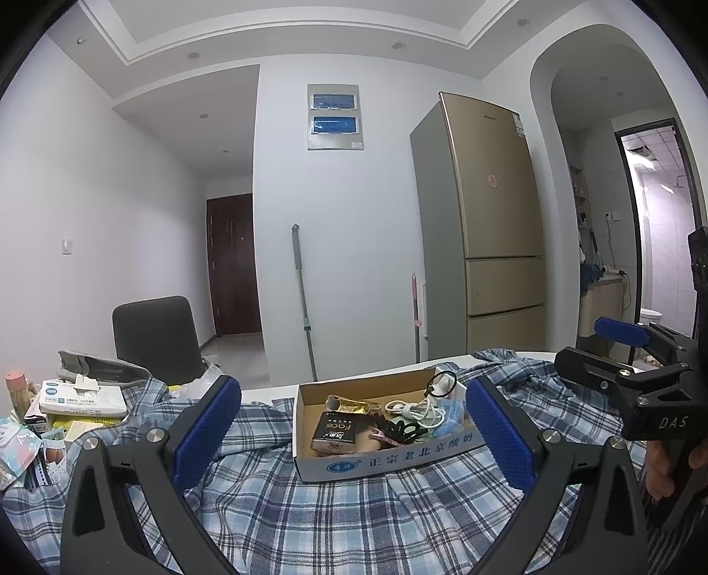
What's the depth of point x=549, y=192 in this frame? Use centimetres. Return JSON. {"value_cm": 124.2}
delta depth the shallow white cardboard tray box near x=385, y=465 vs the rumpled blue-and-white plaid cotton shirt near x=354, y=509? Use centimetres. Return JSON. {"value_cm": 4.7}
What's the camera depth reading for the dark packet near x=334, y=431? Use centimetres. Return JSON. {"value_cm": 28.4}
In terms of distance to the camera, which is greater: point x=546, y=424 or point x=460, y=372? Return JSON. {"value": "point x=460, y=372"}
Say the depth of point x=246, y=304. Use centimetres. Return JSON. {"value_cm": 387.3}
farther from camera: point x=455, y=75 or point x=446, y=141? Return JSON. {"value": "point x=455, y=75"}
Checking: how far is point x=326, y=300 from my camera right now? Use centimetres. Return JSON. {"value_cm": 147.8}
